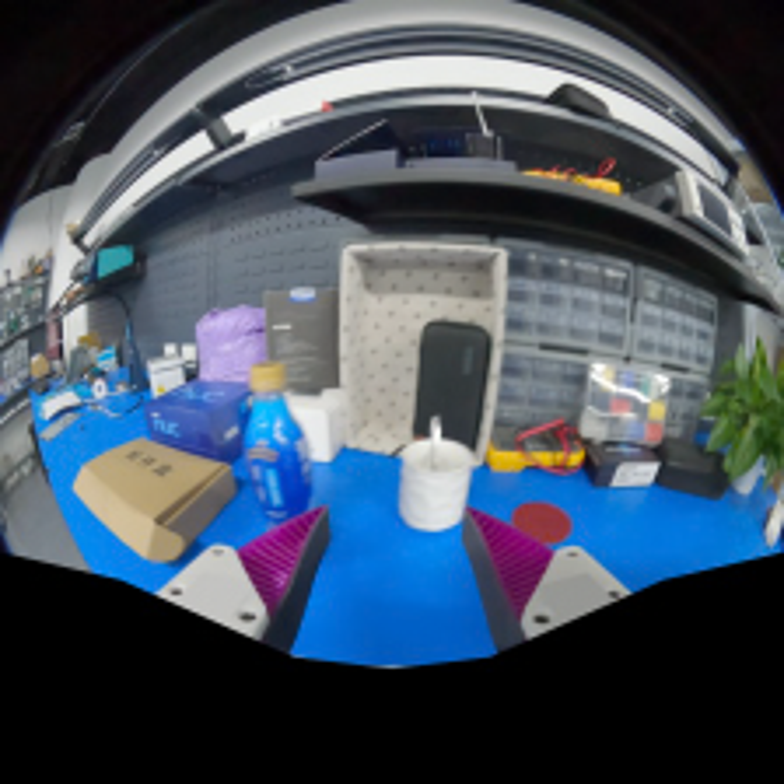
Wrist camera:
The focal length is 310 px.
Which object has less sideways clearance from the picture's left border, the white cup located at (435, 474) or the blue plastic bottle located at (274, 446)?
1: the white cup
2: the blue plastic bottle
2
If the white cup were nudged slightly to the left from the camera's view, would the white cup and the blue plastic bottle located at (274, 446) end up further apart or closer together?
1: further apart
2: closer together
2
